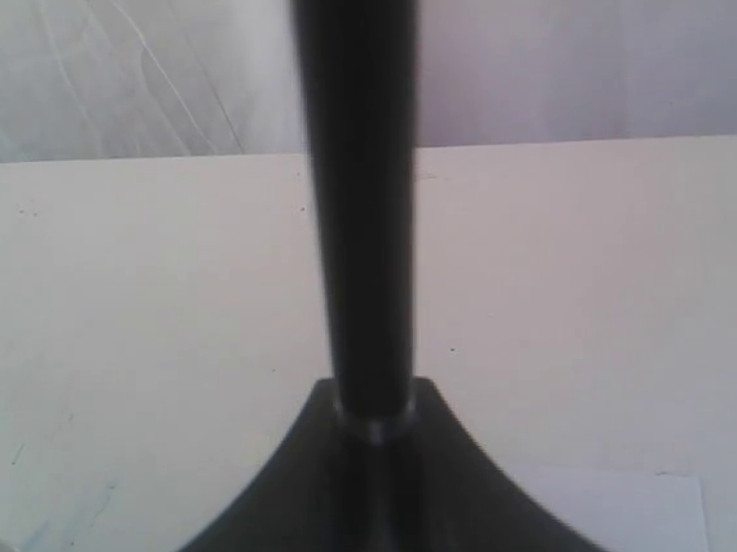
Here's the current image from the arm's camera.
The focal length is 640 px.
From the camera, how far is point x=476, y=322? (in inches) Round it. 15 inches
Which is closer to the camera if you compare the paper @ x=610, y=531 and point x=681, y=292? the paper @ x=610, y=531
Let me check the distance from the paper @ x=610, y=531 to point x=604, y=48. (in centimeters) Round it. 37 centimeters
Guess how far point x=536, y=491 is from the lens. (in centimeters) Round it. 31 centimeters
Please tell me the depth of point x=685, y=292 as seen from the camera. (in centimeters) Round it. 36 centimeters
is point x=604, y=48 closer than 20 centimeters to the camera no
